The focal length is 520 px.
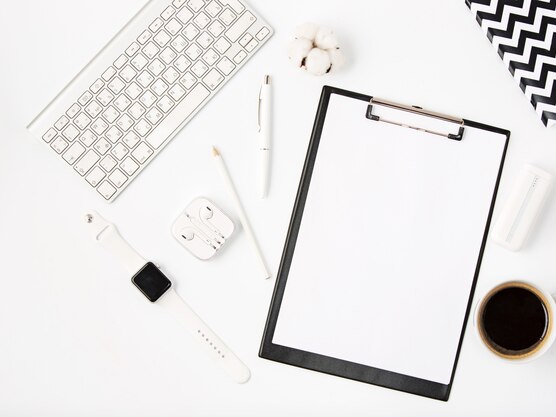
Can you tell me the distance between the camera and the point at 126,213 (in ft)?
2.36

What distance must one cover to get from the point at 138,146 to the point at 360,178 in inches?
12.0

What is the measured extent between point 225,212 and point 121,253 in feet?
0.50

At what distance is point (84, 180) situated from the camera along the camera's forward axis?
0.71 m

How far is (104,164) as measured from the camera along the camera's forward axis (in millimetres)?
709

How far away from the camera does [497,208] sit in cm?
71

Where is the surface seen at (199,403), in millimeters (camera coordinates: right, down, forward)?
(-109, 271, 727)

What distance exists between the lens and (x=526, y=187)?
2.30ft

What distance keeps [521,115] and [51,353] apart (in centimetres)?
73

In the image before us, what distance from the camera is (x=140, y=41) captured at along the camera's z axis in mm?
708

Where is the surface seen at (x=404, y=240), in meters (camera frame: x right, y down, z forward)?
(0.17, 0.04, 0.71)

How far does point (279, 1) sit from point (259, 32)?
0.05m

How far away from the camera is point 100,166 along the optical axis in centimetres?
71

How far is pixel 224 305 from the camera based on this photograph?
0.72 m

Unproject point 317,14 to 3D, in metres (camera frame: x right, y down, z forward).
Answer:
(0.05, -0.27, 0.72)

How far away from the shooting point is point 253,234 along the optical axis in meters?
0.72

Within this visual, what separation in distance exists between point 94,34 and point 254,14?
0.22 metres

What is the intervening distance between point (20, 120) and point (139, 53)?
19cm
